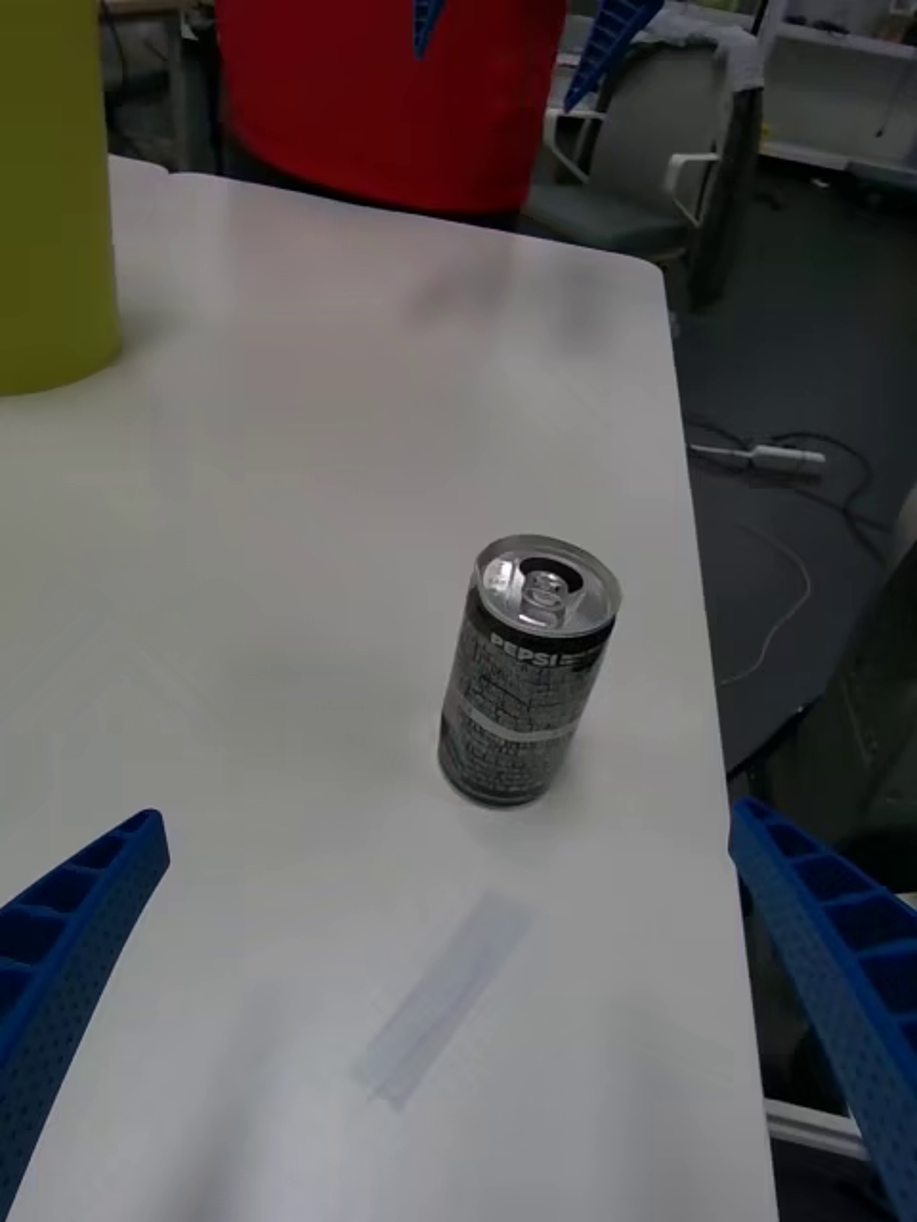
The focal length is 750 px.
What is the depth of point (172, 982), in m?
0.24
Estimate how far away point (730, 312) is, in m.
3.17
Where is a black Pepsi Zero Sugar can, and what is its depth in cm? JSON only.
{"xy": [533, 638], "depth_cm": 24.5}
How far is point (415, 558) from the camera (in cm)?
42.5
